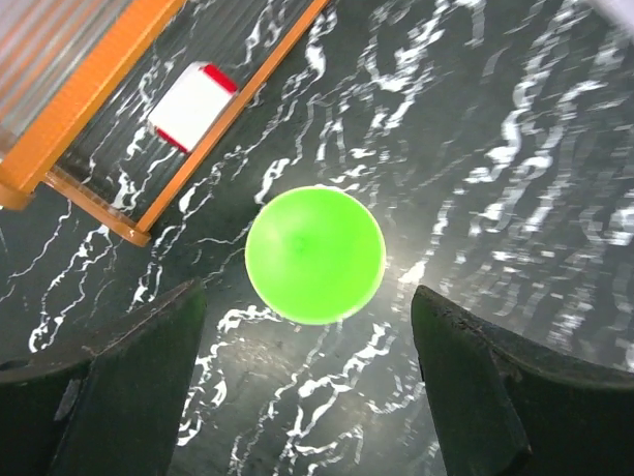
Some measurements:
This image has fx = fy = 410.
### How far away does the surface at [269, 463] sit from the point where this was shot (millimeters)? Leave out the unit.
413

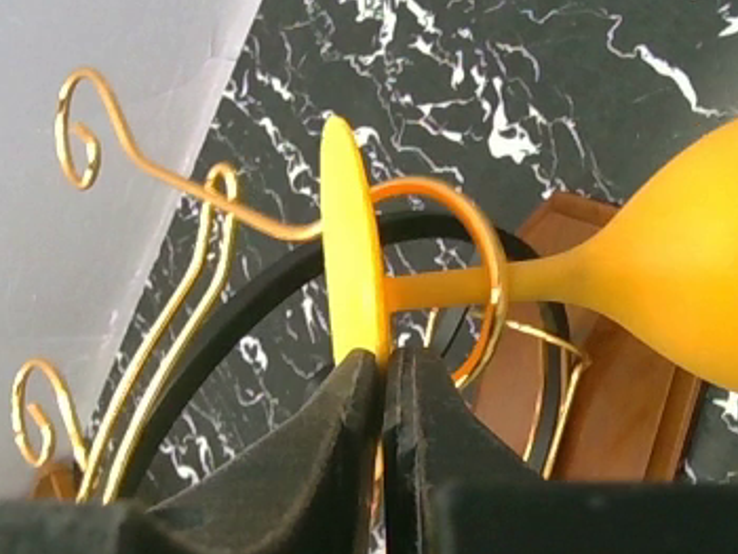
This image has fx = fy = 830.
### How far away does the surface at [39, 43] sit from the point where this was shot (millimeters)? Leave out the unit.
655

